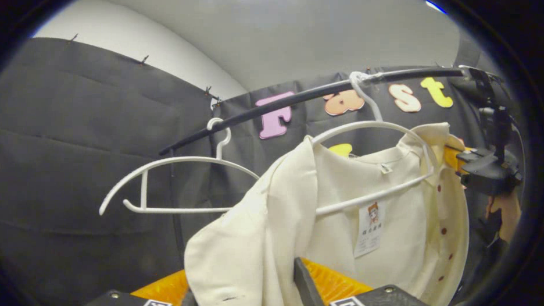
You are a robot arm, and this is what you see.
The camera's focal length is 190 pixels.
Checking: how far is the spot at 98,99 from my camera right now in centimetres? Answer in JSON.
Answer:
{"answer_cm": 54.4}
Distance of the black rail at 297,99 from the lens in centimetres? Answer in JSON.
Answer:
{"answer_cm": 28.9}
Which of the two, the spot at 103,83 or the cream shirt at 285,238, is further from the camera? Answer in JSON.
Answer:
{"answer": "spot at 103,83"}
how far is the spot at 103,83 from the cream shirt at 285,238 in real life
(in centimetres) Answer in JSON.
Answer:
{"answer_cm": 105.6}
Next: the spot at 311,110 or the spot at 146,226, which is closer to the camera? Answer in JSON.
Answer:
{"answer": "spot at 146,226"}
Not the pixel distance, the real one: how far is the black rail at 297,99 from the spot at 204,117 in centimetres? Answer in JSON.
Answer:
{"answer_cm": 111.4}
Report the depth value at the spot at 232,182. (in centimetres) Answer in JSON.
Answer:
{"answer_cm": 95.6}
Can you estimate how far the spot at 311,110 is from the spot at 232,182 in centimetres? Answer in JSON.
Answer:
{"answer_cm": 65.9}
